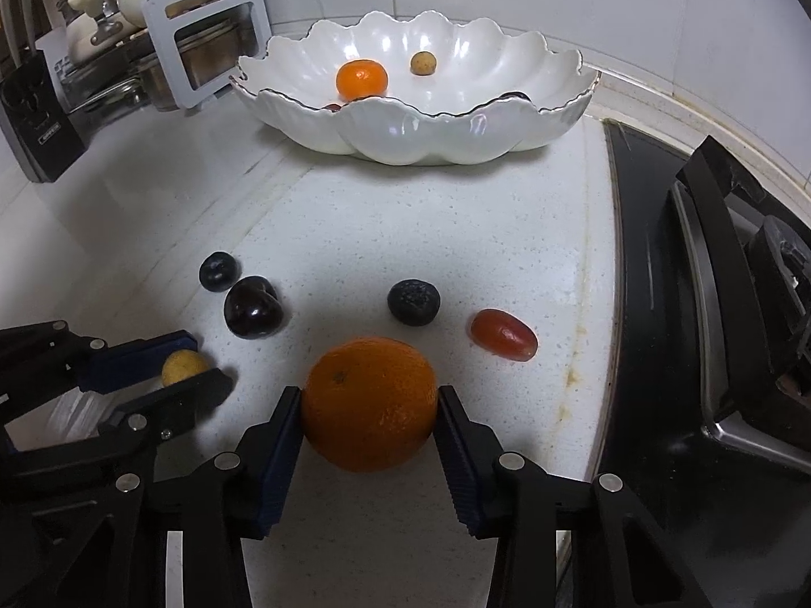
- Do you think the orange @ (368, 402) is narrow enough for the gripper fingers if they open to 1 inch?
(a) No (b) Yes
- (a) No
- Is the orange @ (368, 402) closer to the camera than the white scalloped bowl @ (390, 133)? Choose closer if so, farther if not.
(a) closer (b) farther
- (a) closer
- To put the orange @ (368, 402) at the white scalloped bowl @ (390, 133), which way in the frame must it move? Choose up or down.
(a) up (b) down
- (a) up
